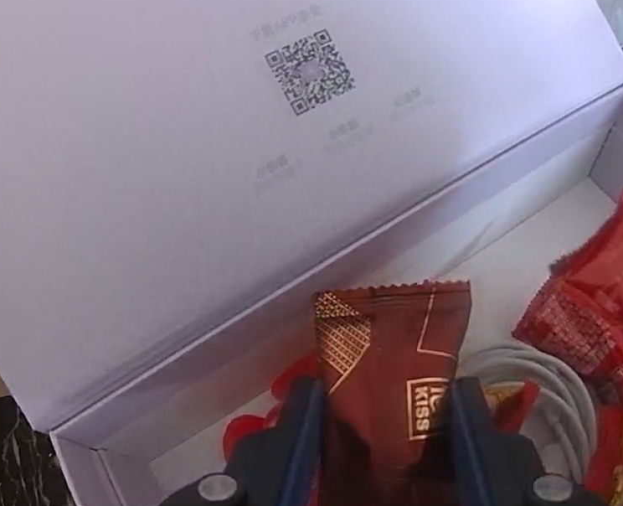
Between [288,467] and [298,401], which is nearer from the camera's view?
[288,467]

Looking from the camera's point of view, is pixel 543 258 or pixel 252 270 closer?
pixel 252 270

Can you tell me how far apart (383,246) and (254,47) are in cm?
6.5

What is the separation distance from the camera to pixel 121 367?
0.12 metres

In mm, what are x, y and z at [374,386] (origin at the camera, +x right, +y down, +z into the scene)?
(14, 32, 118)

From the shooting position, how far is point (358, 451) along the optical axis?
111 millimetres

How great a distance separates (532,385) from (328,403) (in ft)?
0.19

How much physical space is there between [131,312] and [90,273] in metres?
0.01

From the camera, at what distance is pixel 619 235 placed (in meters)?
0.10

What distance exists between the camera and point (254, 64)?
0.13 m

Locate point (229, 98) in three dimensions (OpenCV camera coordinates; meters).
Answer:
(-0.022, -0.039, 0.126)

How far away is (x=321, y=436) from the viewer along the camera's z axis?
11.5 cm

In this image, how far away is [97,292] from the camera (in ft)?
0.40

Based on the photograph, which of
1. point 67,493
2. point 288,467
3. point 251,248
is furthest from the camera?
point 67,493

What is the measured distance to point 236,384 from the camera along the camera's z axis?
0.16m

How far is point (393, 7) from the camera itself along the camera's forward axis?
0.437 ft

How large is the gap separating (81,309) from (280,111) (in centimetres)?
7.1

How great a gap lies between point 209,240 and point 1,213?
57 millimetres

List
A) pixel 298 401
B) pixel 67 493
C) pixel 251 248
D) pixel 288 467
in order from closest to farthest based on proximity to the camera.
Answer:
pixel 288 467, pixel 298 401, pixel 251 248, pixel 67 493

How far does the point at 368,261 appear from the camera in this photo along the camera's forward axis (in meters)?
0.14

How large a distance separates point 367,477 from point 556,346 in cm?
8.6

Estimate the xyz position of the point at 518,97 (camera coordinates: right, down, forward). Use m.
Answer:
(0.062, -0.048, 0.142)
